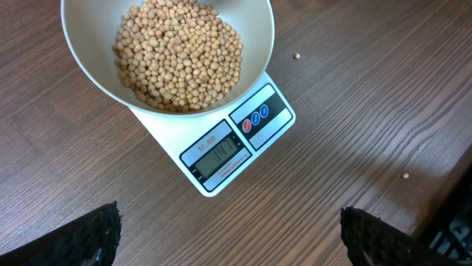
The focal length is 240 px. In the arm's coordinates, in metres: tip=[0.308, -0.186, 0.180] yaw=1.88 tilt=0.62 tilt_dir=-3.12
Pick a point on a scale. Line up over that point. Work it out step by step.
Scale: at (214, 143)
Spot straight below the gripper: (204, 185)
Offset right in the picture: about 0.010 m
Offset up in the picture: about 0.046 m
Picture right, in the arm's axes = (cos(yaw), sin(yaw)) = (cos(1.88), sin(1.88)) = (-0.304, 0.953)
Picture up, in the arm's axes = (-sin(yaw), cos(yaw)) = (-0.953, -0.304)
Move = offset right * picture right + offset up * picture up = 0.010 * (-0.304, 0.953) + 0.046 * (-0.953, -0.304) = (-0.047, -0.004) m
New position = tip + move = (0.308, -0.186) + (-0.047, -0.004) = (0.261, -0.190) m
Distance to move = sqrt((-0.047)^2 + (-0.004)^2) = 0.047 m
Lined up before the move (within 0.02 m)? 0.047 >= 0.02, so no
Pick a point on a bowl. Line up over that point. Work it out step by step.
Bowl: at (91, 17)
Spot straight below the gripper: (204, 185)
Offset right in the picture: about -0.105 m
Offset up in the picture: about 0.145 m
Picture right, in the arm's axes = (cos(yaw), sin(yaw)) = (cos(1.88), sin(1.88)) = (-0.304, 0.953)
Picture up, in the arm's axes = (-sin(yaw), cos(yaw)) = (-0.953, -0.304)
Move = offset right * picture right + offset up * picture up = -0.105 * (-0.304, 0.953) + 0.145 * (-0.953, -0.304) = (-0.106, -0.144) m
New position = tip + move = (0.308, -0.186) + (-0.106, -0.144) = (0.202, -0.330) m
Distance to move = sqrt((-0.106)^2 + (-0.144)^2) = 0.179 m
Lined up before the move (within 0.02 m)? 0.179 >= 0.02, so no
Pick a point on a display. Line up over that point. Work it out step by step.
Display: at (210, 162)
Spot straight below the gripper: (204, 185)
Offset right in the picture: about 0.006 m
Offset up in the picture: about 0.024 m
Picture right, in the arm's axes = (cos(yaw), sin(yaw)) = (cos(1.88), sin(1.88)) = (-0.304, 0.953)
Picture up, in the arm's axes = (-sin(yaw), cos(yaw)) = (-0.953, -0.304)
Move = offset right * picture right + offset up * picture up = 0.006 * (-0.304, 0.953) + 0.024 * (-0.953, -0.304) = (-0.025, -0.002) m
New position = tip + move = (0.308, -0.186) + (-0.025, -0.002) = (0.283, -0.188) m
Distance to move = sqrt((-0.025)^2 + (-0.002)^2) = 0.025 m
Lined up before the move (within 0.02 m)? 0.025 >= 0.02, so no
